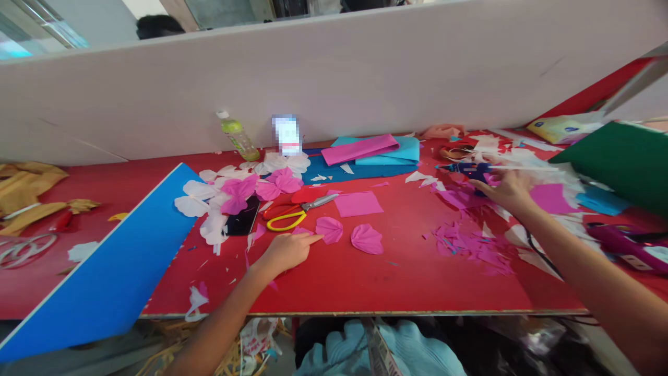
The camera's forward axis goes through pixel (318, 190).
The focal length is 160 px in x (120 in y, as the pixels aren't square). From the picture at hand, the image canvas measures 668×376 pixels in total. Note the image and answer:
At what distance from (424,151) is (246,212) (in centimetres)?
63.3

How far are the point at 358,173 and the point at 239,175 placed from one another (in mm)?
382

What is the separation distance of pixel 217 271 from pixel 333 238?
10.25 inches

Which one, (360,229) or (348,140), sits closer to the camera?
(360,229)

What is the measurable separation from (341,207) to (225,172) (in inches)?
17.15

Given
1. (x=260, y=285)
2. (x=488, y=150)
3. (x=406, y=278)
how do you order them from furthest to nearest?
(x=488, y=150) → (x=406, y=278) → (x=260, y=285)

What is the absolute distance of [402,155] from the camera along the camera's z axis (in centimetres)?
52.0

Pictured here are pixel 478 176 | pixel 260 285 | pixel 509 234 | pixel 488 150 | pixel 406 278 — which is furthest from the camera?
pixel 488 150

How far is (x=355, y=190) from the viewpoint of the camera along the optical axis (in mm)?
459

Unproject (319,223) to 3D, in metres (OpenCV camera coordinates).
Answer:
(0.003, 0.105, 0.391)

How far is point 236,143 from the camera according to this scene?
21.62 inches

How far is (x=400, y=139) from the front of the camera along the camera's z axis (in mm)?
543

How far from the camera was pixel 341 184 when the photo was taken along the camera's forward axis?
1.576 feet

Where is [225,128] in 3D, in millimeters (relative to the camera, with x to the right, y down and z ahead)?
(-287, -250, 505)

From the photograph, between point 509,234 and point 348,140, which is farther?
point 348,140

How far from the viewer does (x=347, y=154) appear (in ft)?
1.700

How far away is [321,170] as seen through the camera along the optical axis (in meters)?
0.530

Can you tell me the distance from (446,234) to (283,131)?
1.802 ft

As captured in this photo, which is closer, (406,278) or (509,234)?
(406,278)

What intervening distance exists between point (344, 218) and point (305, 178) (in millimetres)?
211

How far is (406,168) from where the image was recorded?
505mm

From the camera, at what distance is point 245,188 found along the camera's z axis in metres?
0.466

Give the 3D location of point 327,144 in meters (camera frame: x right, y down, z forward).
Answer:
(0.033, -0.218, 0.592)
